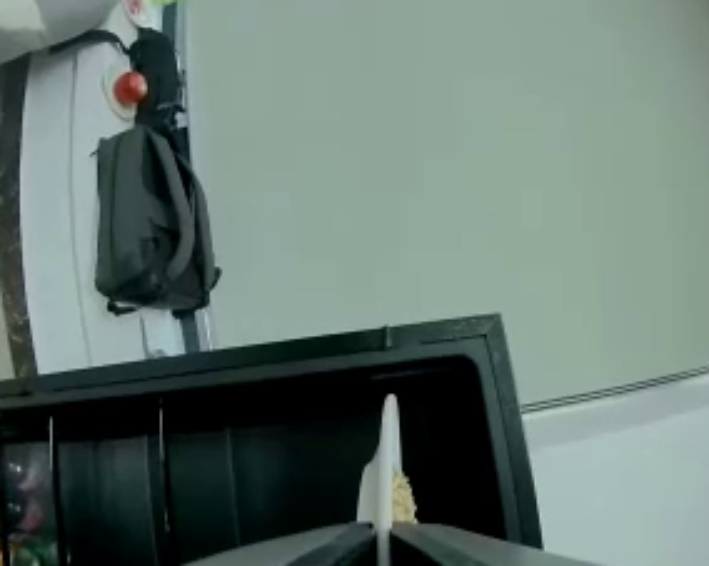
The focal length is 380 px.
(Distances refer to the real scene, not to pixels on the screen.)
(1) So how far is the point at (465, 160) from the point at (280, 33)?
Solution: 653 mm
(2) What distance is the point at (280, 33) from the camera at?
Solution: 1033 mm
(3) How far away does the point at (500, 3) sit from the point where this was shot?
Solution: 1019 mm
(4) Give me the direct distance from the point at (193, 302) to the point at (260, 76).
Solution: 660 mm
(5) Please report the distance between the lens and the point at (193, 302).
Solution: 902 mm
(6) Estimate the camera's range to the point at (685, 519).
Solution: 693 mm
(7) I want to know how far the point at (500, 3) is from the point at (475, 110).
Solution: 415 mm
